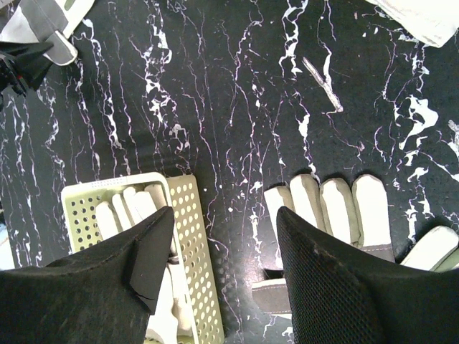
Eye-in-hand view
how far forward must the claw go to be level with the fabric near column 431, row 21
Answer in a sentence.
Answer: Only counting the approach direction, the fabric near column 431, row 21 is forward of the fingertip plane by 21.3 centimetres.
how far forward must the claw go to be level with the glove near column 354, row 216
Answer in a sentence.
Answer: Only counting the approach direction, the glove near column 354, row 216 is forward of the fingertip plane by 9.7 centimetres.
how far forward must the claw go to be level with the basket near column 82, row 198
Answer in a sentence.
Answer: Only counting the approach direction, the basket is forward of the fingertip plane by 18.4 centimetres.
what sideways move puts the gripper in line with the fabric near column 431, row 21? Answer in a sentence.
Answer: The arm's lateral step to align the jaws with the fabric near column 431, row 21 is 20.1 centimetres to the right.
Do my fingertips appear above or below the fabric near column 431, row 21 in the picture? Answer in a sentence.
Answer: In the picture, the fingertips are below the fabric near column 431, row 21.
